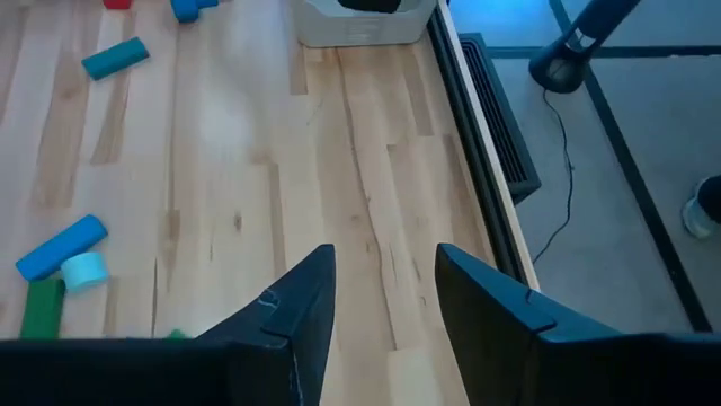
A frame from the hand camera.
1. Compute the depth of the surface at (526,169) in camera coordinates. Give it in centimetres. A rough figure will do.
81 centimetres.
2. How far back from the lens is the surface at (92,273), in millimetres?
352 millimetres.
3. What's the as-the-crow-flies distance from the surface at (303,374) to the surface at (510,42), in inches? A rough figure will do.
79 inches.
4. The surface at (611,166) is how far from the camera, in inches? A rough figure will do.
60 inches.
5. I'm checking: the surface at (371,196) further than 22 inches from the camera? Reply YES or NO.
NO.
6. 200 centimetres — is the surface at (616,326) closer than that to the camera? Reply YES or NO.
YES.
